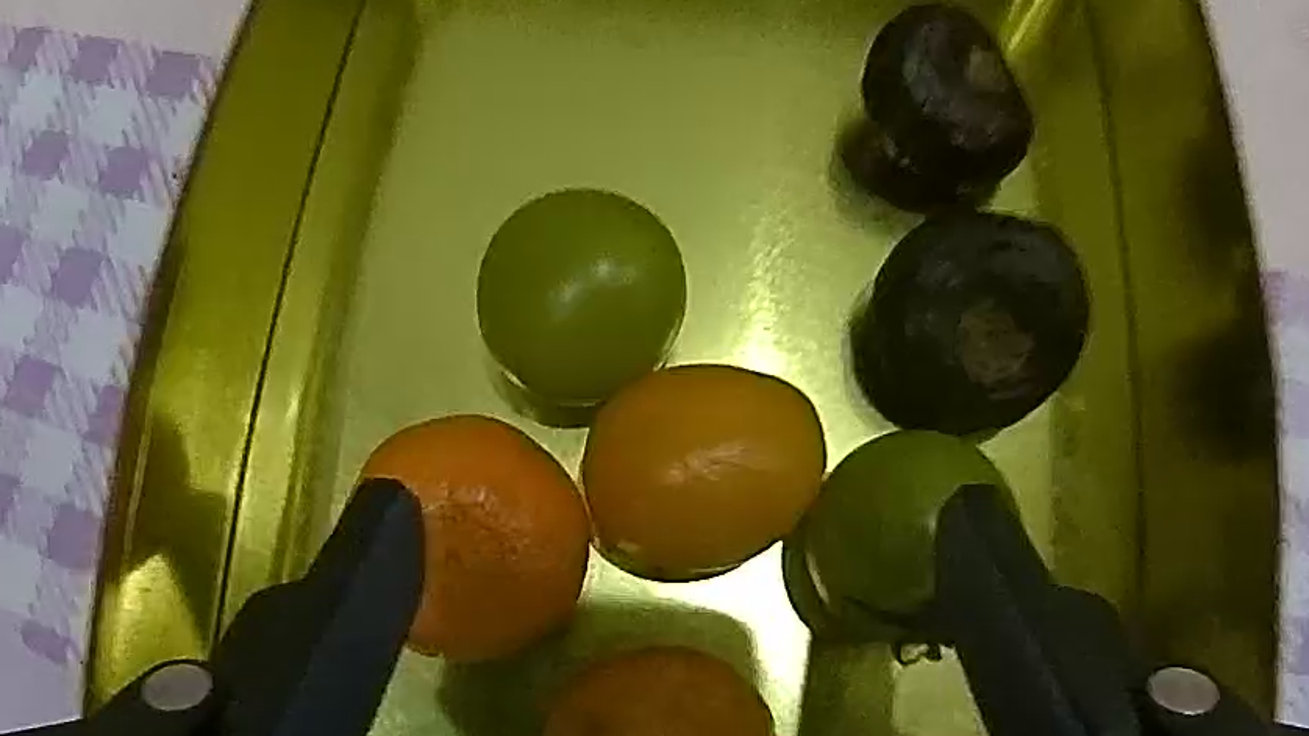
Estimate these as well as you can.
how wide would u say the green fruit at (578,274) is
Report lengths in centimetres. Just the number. 3.6
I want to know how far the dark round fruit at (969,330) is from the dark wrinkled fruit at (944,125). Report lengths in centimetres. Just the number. 4.0
